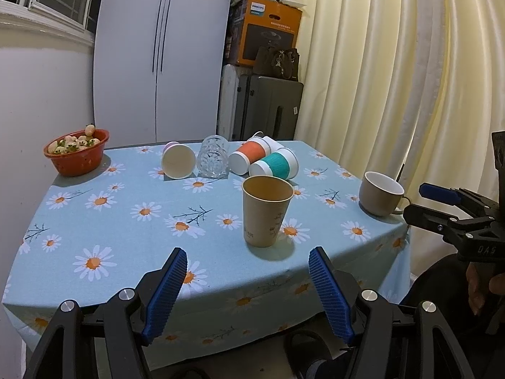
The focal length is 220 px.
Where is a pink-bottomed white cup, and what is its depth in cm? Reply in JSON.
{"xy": [177, 161], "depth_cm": 44.0}
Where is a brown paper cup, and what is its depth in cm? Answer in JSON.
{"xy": [265, 213], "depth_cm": 27.8}
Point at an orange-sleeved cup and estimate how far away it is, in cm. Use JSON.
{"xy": [250, 155], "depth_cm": 48.6}
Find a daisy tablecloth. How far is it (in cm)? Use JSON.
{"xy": [123, 227], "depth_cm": 30.7}
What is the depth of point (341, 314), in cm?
7.2
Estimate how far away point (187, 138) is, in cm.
173.1
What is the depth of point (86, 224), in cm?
29.1
